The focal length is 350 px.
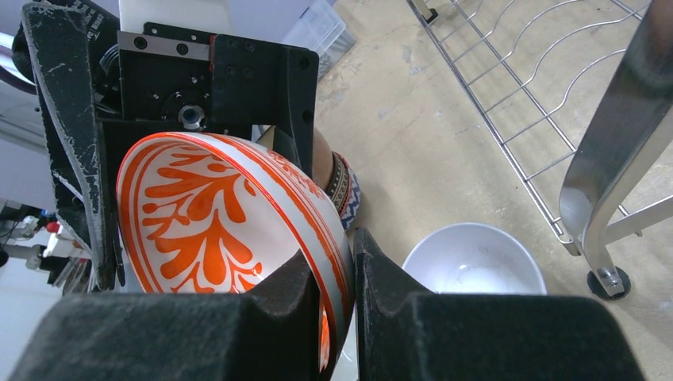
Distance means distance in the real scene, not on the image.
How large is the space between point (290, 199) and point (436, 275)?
222 mm

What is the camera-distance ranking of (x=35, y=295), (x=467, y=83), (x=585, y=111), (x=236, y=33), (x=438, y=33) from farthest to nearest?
(x=35, y=295), (x=236, y=33), (x=438, y=33), (x=467, y=83), (x=585, y=111)

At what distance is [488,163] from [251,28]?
1.870ft

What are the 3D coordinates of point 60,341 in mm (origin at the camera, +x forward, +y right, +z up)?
(32, -26, -14)

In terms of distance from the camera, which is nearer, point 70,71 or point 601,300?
point 70,71

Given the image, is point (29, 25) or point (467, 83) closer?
point (29, 25)

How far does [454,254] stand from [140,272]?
0.741 ft

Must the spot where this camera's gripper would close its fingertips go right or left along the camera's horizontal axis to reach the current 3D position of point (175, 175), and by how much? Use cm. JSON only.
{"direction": "left", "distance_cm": 7.1}

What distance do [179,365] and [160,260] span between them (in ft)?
0.496

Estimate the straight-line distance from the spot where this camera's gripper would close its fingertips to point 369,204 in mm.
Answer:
260

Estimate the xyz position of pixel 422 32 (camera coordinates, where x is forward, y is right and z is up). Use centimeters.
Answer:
(46.0, 10.7, 21.9)

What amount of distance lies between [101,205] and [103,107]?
66 mm

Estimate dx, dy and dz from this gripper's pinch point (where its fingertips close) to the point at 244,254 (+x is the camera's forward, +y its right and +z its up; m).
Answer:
(0.029, -0.050, -0.015)

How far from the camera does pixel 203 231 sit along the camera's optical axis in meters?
0.171

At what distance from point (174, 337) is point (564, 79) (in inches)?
14.52

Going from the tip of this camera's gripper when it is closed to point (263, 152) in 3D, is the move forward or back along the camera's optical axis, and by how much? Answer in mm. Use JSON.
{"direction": "back", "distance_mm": 35}

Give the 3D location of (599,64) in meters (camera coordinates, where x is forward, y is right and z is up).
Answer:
(0.292, 0.220, 0.113)

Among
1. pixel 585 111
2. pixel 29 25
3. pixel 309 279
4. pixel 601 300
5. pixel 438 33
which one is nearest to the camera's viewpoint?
pixel 309 279

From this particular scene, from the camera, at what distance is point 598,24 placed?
0.304 metres

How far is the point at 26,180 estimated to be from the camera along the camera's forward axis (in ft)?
2.478

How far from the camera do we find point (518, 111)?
32.6 cm

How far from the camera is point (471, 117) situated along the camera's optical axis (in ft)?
1.177

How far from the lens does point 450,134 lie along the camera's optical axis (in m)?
0.368

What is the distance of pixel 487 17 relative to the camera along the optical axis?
0.395 metres

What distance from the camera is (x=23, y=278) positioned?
239.1 centimetres

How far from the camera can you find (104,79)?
0.173m

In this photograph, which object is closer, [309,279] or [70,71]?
[309,279]
